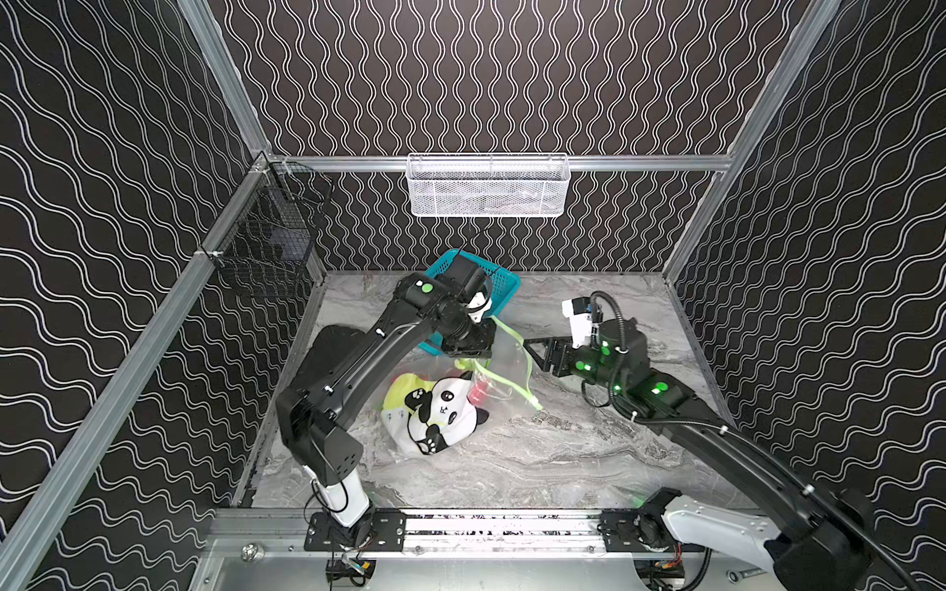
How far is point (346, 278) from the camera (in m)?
1.23
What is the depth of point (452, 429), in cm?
77.7
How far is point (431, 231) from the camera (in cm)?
115.4
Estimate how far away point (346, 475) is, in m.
0.50
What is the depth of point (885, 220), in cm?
58.5
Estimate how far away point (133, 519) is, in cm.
58.9
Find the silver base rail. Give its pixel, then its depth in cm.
(446, 550), 74.8 cm
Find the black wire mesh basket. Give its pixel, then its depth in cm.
(265, 240), 96.6 cm
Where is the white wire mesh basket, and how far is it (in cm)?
(452, 185), 104.2 cm
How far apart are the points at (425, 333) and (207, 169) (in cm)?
62.7
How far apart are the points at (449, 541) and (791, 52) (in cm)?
122.8
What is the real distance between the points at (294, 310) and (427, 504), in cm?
70.7
